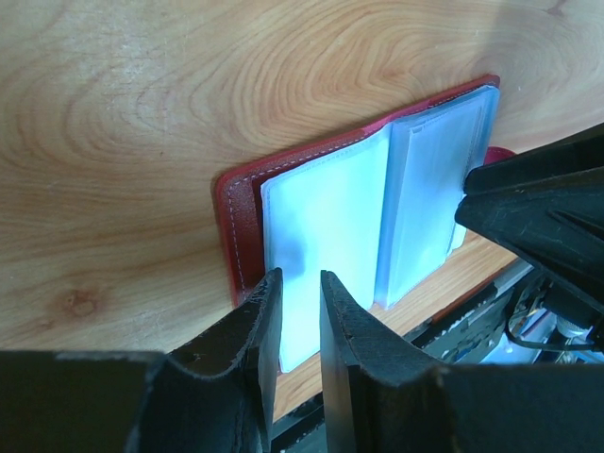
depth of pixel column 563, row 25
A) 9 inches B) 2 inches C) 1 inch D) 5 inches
A
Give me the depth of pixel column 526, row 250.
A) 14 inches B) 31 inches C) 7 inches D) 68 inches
C
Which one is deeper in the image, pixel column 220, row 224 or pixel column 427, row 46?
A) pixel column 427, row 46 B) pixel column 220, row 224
A
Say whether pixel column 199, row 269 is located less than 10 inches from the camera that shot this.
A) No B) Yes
B
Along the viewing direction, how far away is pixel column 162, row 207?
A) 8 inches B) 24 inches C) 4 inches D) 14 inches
C
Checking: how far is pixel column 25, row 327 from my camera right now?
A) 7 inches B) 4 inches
B
